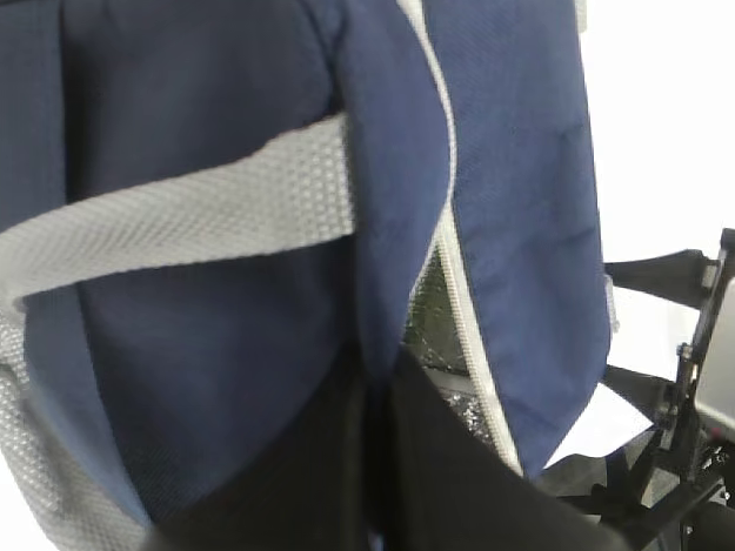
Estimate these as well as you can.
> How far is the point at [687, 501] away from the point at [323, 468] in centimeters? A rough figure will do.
Roughly 61 centimetres
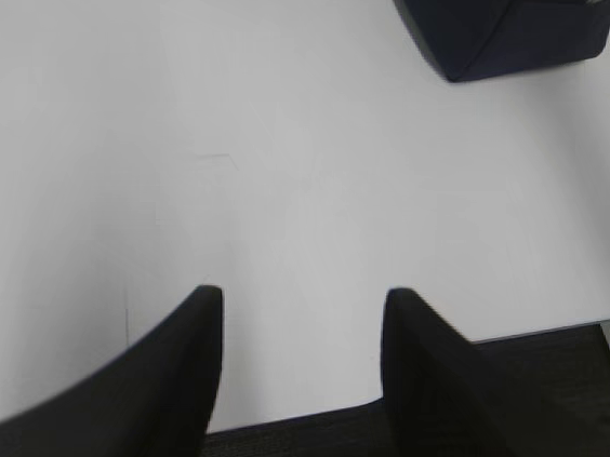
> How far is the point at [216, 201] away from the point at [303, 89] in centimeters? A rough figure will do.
Roughly 13 centimetres
